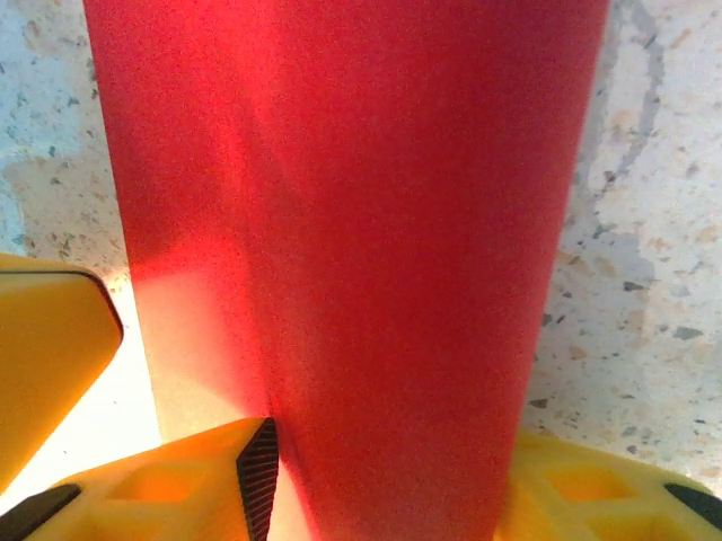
- What left-right and up-down translation of the end effector aligns it with the sheet at pixel (372, 225), leaving depth alone?
- right: 0 millimetres, up: 50 millimetres
